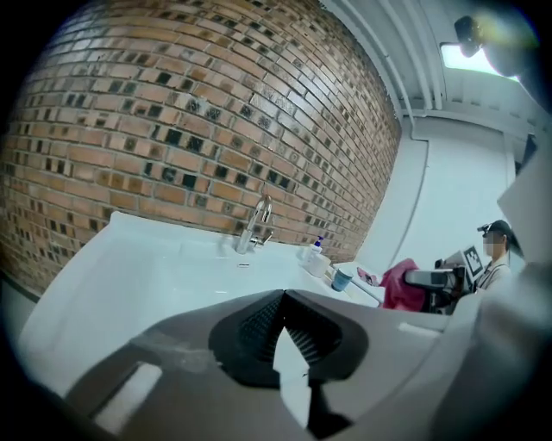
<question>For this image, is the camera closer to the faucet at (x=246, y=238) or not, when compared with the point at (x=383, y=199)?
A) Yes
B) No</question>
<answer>A</answer>
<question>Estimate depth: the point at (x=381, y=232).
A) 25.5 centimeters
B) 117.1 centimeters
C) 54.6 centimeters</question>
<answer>B</answer>
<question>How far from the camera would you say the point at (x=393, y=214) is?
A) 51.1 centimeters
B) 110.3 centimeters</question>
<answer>B</answer>
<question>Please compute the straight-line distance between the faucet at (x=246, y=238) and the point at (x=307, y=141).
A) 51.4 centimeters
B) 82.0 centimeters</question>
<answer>A</answer>
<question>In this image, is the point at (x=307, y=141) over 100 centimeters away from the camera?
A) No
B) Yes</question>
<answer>A</answer>
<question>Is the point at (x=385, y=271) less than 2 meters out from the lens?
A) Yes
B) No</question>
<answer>A</answer>
